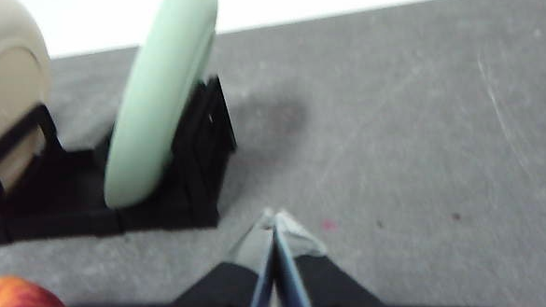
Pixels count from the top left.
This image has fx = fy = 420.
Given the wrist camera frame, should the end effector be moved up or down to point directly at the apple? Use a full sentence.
In the camera picture, the jaws need to travel toward the apple by going down.
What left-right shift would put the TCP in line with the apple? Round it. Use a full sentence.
To be in line with the apple, the fingertips should slide 14 cm left.
